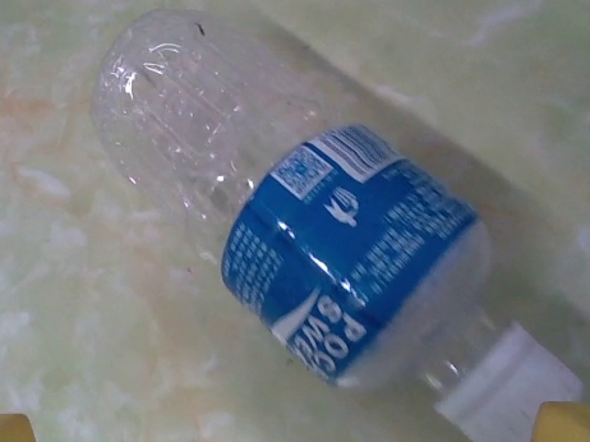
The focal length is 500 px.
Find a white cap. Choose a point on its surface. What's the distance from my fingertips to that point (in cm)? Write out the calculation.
Where the fingertips would meet: at (282, 433), depth ≈ 9.3 cm
White cap: at (506, 395), depth ≈ 11.5 cm
Ahead = object depth - fingertip depth = 11.5 - 9.3 = 2.2 cm
Right of the fingertips ≈ 5.2 cm
Down from the fingertips ≈ 0.0 cm
Total distance = sqrt(ahead^2 + right^2 + down^2) = sqrt(2.2^2 + 5.2^2 + 0.0^2) = 5.6 cm
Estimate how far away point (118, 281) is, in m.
0.193
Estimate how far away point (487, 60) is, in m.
0.194
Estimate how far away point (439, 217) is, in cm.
11.7
